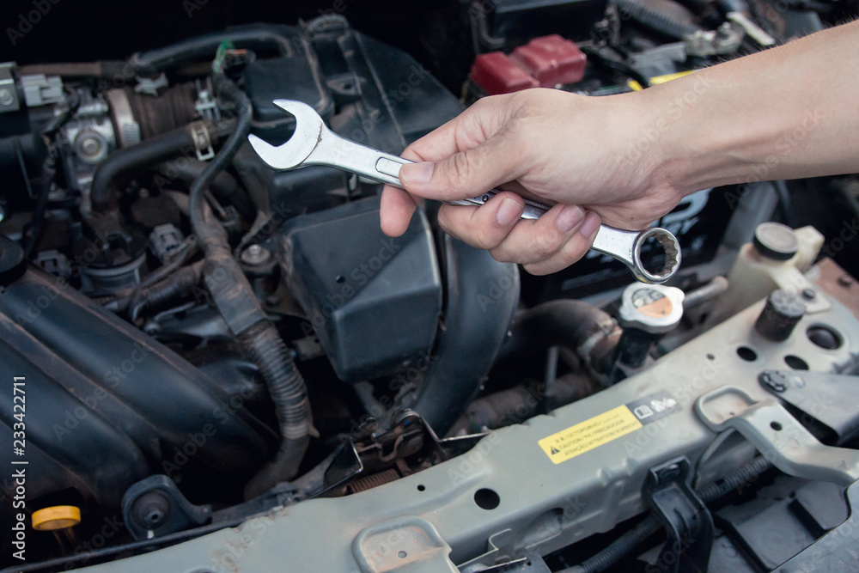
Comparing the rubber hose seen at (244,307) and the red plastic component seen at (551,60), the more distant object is the red plastic component.
